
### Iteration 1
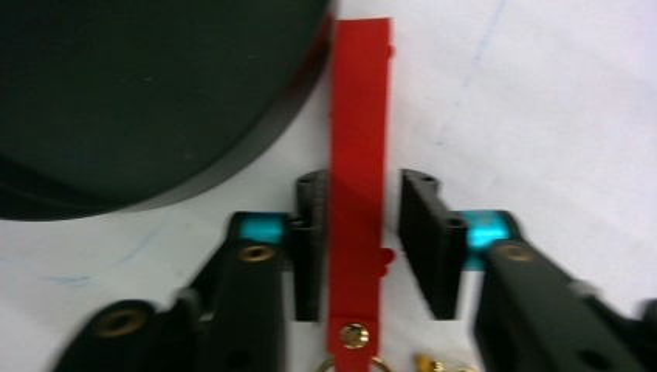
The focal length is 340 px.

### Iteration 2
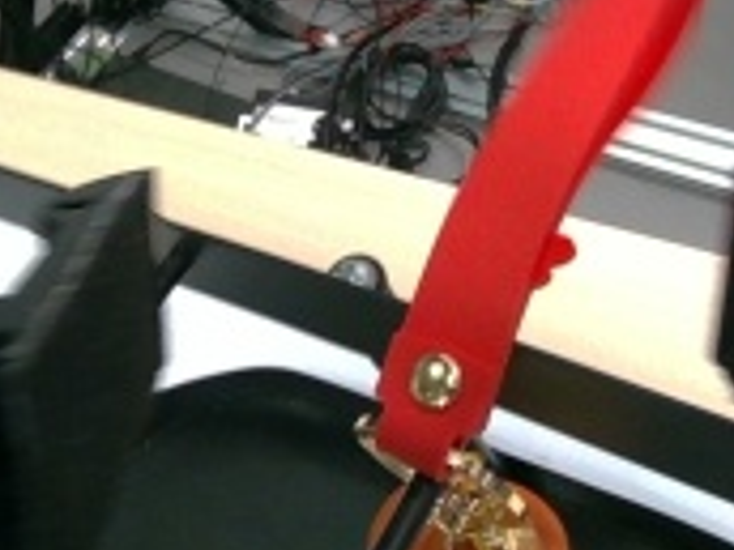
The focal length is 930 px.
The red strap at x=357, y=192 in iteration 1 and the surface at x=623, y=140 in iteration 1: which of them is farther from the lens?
The surface at x=623, y=140 in iteration 1 is further away.

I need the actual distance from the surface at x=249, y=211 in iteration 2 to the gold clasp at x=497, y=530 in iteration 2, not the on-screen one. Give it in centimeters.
The distance is about 28.5 centimeters.

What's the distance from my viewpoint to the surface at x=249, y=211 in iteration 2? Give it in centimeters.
It's about 42.5 centimeters away.

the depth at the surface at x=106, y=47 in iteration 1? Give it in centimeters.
Around 10.9 centimeters.

